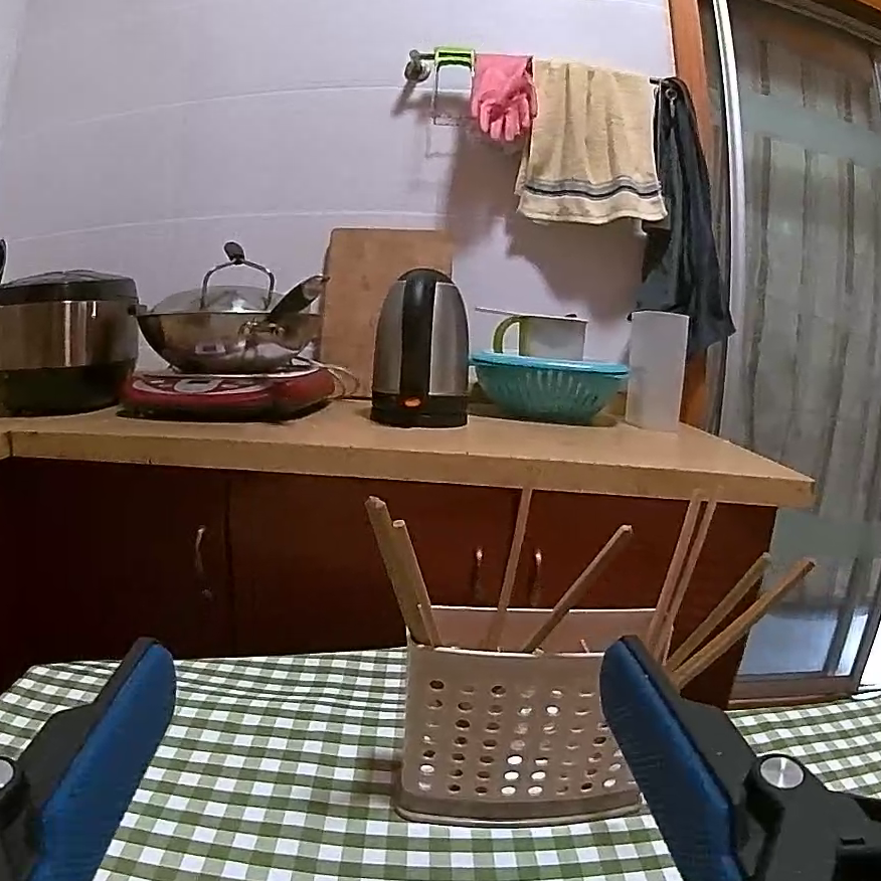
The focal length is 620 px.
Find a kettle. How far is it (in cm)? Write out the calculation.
Pixel: (420, 345)
Edges: (375, 345), (467, 349)
Apparent size = √((467 - 375)² + (349 - 345)²) = 92 px
True size ≈ 13.8 cm
Distance from the camera = focal length × true size / apparent size = 620 × 13.8 / 92 = 93.0 cm
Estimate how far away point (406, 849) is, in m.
0.36
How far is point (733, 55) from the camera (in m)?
1.09
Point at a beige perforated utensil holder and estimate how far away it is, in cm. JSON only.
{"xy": [504, 740], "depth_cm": 36.9}
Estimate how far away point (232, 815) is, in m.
0.38
